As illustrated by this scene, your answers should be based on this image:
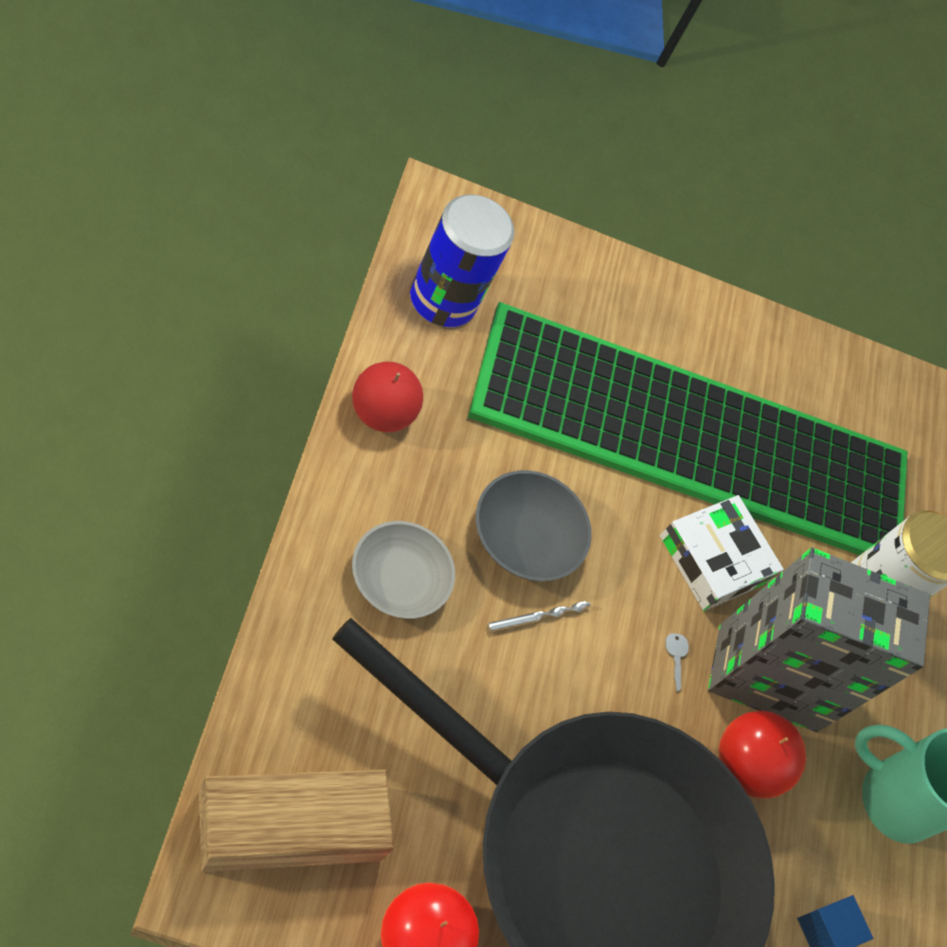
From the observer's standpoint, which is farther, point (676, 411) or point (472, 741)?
point (676, 411)

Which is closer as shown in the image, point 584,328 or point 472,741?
point 472,741

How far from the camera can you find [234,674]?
3.618 feet

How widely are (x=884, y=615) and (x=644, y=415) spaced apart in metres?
0.318

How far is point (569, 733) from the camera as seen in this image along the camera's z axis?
3.688 ft

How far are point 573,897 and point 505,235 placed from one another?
0.556 m

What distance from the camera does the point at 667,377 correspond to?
134.4 centimetres

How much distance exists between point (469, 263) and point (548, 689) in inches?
14.69

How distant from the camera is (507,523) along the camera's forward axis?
123.3cm

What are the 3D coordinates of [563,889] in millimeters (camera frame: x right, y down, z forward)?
(70, 324, 1095)

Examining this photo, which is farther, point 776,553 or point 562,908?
point 776,553

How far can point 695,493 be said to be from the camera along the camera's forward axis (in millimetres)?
1301

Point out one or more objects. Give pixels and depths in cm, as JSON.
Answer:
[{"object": "can", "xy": [461, 260], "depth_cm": 122.6}, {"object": "keyboard", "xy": [687, 432], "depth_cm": 132.0}]

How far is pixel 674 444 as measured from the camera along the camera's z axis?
4.297 ft

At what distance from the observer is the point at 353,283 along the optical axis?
2122 millimetres

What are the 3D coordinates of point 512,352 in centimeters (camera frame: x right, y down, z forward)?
(3.6, -11.2, 130.5)

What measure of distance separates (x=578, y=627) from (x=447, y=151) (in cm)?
128.0

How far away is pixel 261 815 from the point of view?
101.5 cm
